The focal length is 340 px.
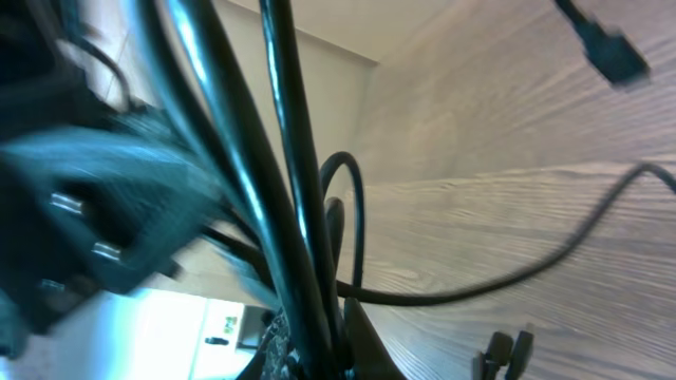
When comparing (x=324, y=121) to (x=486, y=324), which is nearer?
(x=486, y=324)

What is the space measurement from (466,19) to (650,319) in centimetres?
53.6

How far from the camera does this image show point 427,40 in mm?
741

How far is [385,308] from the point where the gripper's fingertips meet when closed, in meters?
0.589

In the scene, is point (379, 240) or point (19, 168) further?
point (379, 240)

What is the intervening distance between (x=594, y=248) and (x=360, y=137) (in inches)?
29.10

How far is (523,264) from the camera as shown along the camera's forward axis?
0.382m

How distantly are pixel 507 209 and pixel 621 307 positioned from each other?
16.0 centimetres

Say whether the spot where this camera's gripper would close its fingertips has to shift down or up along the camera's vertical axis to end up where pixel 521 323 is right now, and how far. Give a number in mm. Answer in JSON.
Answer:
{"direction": "down", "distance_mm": 111}

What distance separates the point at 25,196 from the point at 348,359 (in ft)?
0.425

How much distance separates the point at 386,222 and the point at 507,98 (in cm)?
34.4

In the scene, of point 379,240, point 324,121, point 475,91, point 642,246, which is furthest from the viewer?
point 324,121

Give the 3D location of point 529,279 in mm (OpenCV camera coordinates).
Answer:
(211, 99, 371)

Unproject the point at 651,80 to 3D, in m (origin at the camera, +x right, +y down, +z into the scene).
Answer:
(0.282, -0.096, 0.304)

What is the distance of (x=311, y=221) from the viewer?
76mm

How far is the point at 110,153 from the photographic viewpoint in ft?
0.335

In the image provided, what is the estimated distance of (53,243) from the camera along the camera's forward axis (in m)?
0.132

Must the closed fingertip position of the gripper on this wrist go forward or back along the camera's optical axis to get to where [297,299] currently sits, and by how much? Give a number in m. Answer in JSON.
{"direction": "back", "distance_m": 0.029}

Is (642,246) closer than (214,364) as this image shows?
Yes

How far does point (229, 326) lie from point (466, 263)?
12.090 ft

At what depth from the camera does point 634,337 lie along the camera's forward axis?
0.891 feet

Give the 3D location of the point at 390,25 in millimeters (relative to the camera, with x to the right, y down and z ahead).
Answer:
(132, -390, 821)

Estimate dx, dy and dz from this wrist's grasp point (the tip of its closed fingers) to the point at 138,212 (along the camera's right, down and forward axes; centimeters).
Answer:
(-6.9, -2.6, 2.7)

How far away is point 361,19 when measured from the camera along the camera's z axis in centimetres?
82.8

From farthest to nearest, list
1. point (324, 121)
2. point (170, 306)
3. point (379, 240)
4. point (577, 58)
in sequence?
1. point (170, 306)
2. point (324, 121)
3. point (379, 240)
4. point (577, 58)

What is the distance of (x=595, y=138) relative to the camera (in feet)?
1.113

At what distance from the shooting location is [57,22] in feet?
0.416
